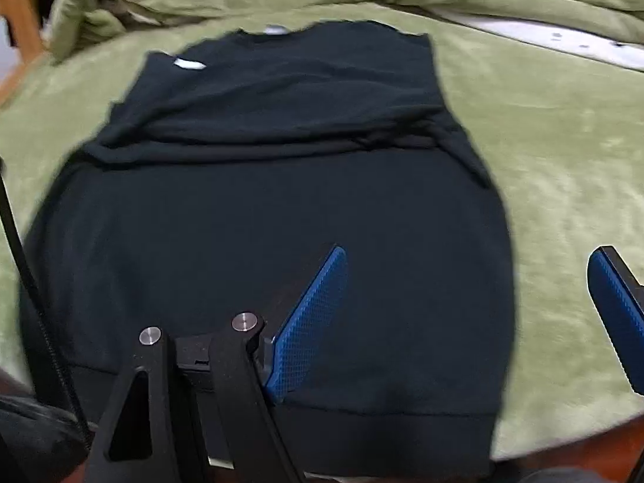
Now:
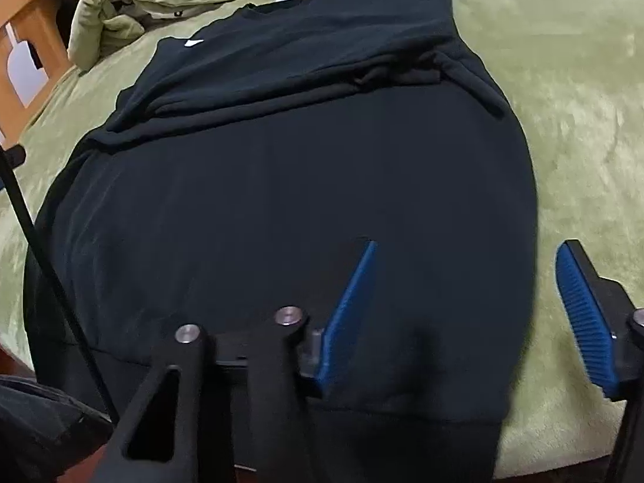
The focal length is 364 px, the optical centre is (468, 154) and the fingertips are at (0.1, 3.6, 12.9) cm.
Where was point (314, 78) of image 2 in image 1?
[319, 132]
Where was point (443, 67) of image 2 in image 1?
[436, 136]
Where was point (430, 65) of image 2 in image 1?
[424, 133]
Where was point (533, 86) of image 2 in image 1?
[507, 158]
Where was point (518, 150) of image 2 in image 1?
[498, 216]
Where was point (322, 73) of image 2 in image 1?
[327, 129]
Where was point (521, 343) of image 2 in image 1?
[507, 360]
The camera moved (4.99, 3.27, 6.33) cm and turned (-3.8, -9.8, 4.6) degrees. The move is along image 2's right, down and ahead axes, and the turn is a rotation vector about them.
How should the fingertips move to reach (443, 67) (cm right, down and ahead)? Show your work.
Same point in image 1: (436, 136)
Lens distortion: small
Without the rotation = (436, 136) rotated by (3.8, 9.8, -4.6) degrees = (496, 112)
Parallax in x = 496 - 443 = 53 px
Pixels from centre = 496 - 468 = 28 px
Depth = (focal length * move right - pixels from centre * move ahead) / parallax = (364 * 4.99 - 28 * 6.33) / 53 = (1816.36 - 177.24) / 53 = 1639.12 / 53 = 30.9 cm
Right of the camera = (x - centre x) * depth / focal length = (443 - 468) * 30.9 / 364 = -2.1 cm
Down from the camera = (y - centre y) * depth / focal length = (67 - 154) * 30.9 / 364 = -7.4 cm
Offset = (right, down, depth) - fingertips = (-2.1, -7.4, 30.9) - (0.1, 3.6, 12.9) = (-2.2, -11.0, 18.0) cm
Would the fingertips close on that exact spot? no
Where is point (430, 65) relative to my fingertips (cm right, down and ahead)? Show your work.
Same point in image 1: (424, 133)
Lens distortion: small
Without the rotation = (424, 133) rotated by (3.8, 9.8, -4.6) degrees = (484, 110)
Parallax in x = 484 - 430 = 54 px
Pixels from centre = 484 - 468 = 16 px
Depth = (focal length * move right - pixels from centre * move ahead) / parallax = (364 * 4.99 - 16 * 6.33) / 54 = (1816.36 - 101.28) / 54 = 1715.08 / 54 = 31.8 cm
Right of the camera = (x - centre x) * depth / focal length = (430 - 468) * 31.8 / 364 = -3.3 cm
Down from the camera = (y - centre y) * depth / focal length = (65 - 154) * 31.8 / 364 = -7.8 cm
Offset = (right, down, depth) - fingertips = (-3.3, -7.8, 31.8) - (0.1, 3.6, 12.9) = (-3.4, -11.4, 18.9) cm
Would the fingertips close on that exact spot? no
